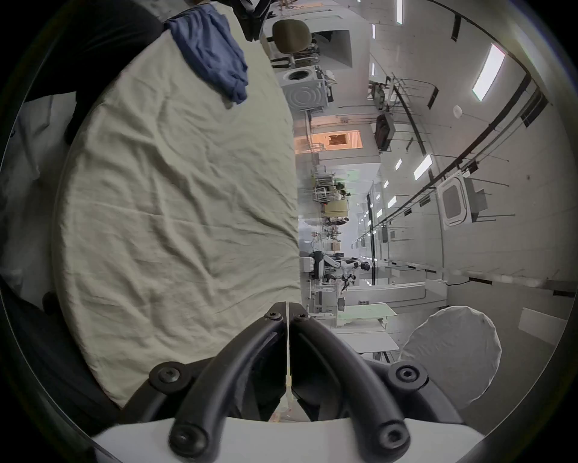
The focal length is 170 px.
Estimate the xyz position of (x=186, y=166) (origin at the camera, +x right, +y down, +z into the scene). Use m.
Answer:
(-0.187, -0.117, 0.259)

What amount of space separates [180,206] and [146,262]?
0.373 ft

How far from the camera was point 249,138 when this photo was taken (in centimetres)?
47.9

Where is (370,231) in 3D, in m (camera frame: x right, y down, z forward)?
(3.666, -0.004, 7.200)

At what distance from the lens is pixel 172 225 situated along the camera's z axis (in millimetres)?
242

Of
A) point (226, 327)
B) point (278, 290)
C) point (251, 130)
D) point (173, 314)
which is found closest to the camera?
point (173, 314)

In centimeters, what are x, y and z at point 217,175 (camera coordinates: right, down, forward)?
(-16.2, -12.7, 35.0)

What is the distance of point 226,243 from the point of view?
0.390 metres

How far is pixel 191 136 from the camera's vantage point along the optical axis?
0.852ft

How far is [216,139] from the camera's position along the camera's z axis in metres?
0.334

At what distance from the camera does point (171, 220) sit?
0.782 feet

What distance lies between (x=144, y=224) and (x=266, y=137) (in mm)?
576

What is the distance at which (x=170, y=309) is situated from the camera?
22.1cm

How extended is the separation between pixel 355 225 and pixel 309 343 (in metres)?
7.989

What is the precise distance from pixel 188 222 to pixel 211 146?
7.03 inches

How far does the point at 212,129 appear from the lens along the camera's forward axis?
31.6 centimetres

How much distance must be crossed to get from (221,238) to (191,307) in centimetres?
16.6

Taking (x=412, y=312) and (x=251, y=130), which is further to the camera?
(x=412, y=312)

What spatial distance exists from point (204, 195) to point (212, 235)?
0.086 meters

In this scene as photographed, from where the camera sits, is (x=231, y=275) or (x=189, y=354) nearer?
(x=189, y=354)

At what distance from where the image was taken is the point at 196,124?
10.52 inches

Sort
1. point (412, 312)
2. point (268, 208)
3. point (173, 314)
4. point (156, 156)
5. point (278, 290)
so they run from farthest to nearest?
point (412, 312)
point (278, 290)
point (268, 208)
point (173, 314)
point (156, 156)

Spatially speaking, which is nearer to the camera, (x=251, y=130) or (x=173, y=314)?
(x=173, y=314)
